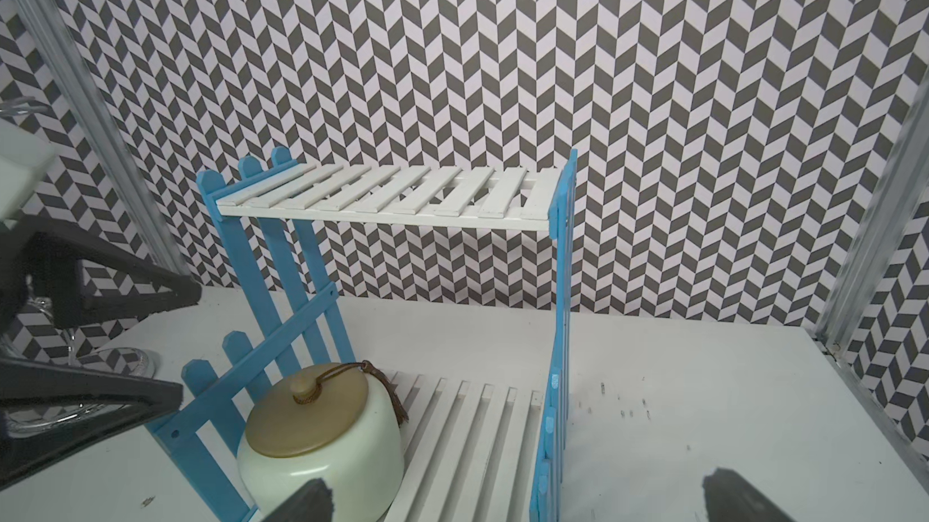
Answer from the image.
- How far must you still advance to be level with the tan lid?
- 16.2 cm
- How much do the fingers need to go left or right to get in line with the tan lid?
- left 17.6 cm
